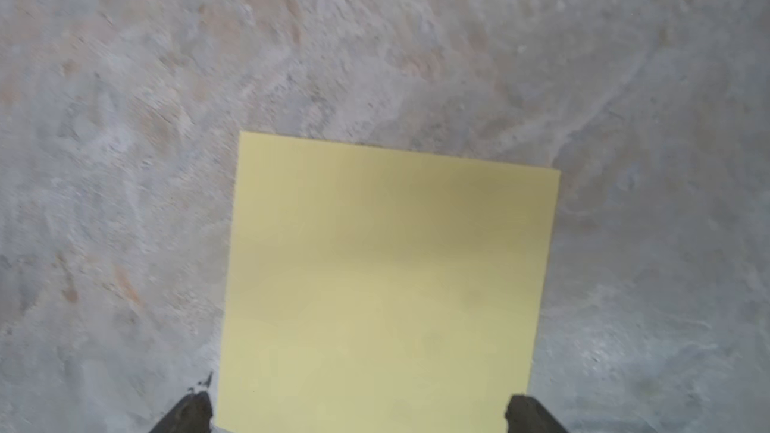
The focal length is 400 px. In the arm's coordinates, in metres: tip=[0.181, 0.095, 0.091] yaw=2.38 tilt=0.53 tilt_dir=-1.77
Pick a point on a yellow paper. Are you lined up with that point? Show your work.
Yellow paper: pixel (391, 248)
Spot straight below the gripper: (416, 300)
Gap right in the picture ≈ -0.011 m
Gap up in the picture ≈ 0.021 m
Picture right, in the arm's axes = (cos(yaw), sin(yaw)) = (cos(2.38), sin(2.38)) = (-0.724, 0.690)
Picture up, in the arm's axes = (-sin(yaw), cos(yaw)) = (-0.690, -0.724)
Move = gap right × picture right + gap up × picture up = -0.011 × (-0.724, 0.690) + 0.021 × (-0.690, -0.724) = (-0.007, -0.023) m
Goal = tip + move = (0.181, 0.095) + (-0.007, -0.023) = (0.174, 0.072) m
Length of the move = √((-0.007)² + (-0.023)²) = 0.024 m
Lined up (within 0.02 m)? 0.024 ≥ 0.02, so no
